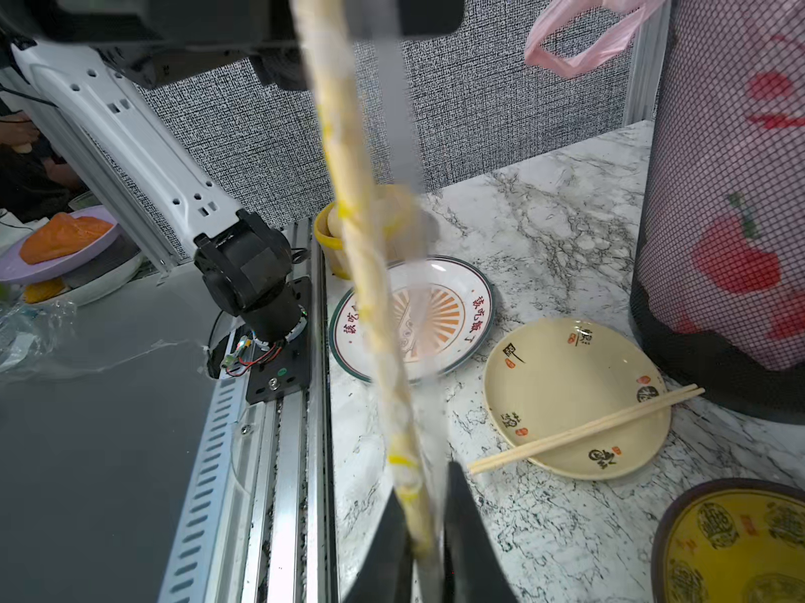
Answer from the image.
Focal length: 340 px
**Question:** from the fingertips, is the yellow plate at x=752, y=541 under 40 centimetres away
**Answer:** yes

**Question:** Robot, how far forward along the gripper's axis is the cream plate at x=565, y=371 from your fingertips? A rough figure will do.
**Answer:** ~21 centimetres

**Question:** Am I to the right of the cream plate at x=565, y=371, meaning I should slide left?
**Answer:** no

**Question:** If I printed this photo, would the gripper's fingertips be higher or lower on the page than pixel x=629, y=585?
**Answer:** higher

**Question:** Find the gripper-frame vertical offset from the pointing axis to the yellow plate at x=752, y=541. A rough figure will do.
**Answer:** down by 14 centimetres

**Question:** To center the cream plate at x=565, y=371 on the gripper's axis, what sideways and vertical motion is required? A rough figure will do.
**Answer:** right by 13 centimetres, down by 13 centimetres

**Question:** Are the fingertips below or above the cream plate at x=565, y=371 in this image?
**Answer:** below

